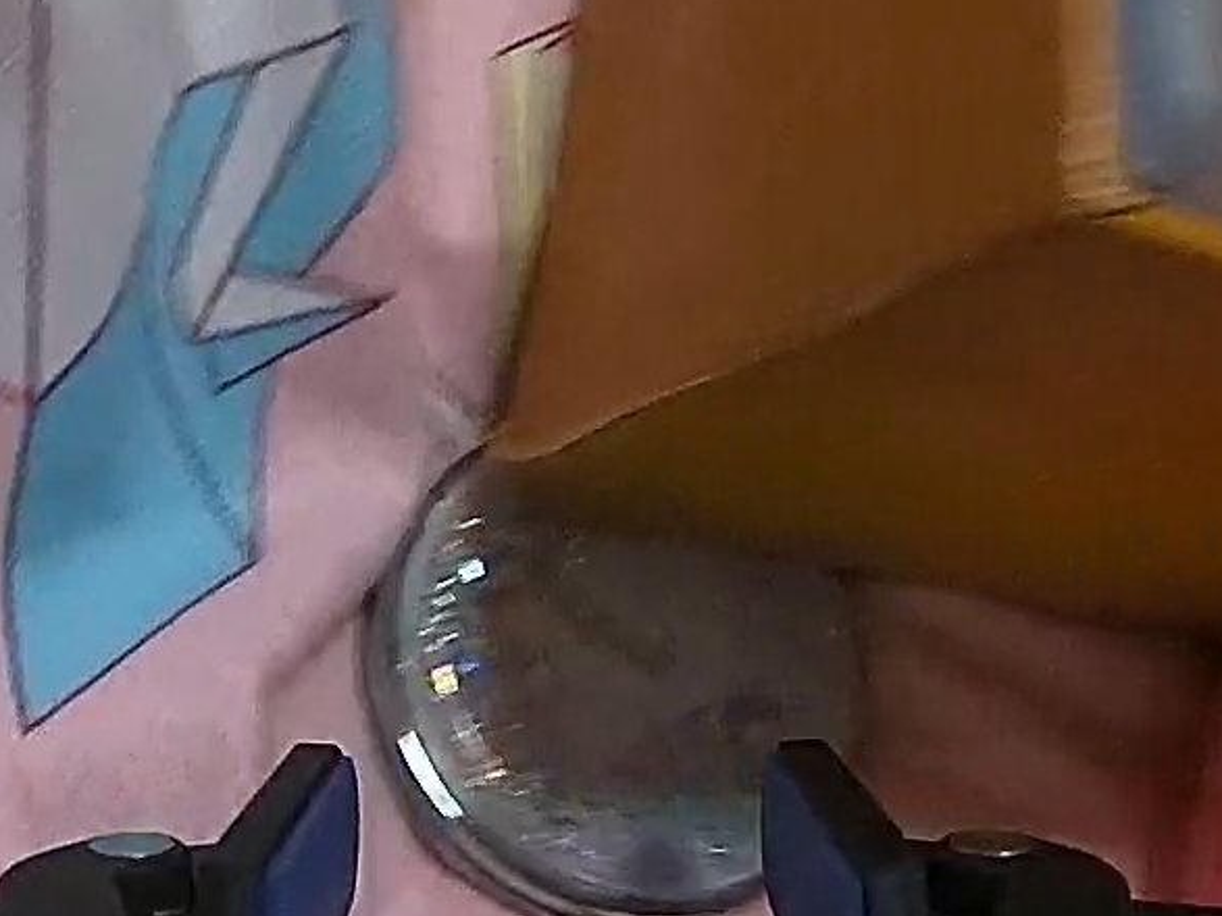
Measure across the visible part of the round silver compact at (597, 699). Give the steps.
Real size: about 5.1 cm
Endpoints: (528, 915), (650, 539)
Apparent size = sqrt((650 - 528)^2 + (915 - 539)^2) = 395 px
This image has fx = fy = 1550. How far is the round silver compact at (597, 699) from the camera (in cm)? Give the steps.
Distance from the camera = focal length * real size / apparent size = 1550 * 5.1 / 395 = 20.0 cm
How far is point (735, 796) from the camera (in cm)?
19.6
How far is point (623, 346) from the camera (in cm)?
16.6
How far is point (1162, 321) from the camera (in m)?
0.112
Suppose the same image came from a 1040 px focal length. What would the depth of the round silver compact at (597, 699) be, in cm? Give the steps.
Distance from the camera = focal length * real size / apparent size = 1040 * 5.1 / 395 = 13.4 cm
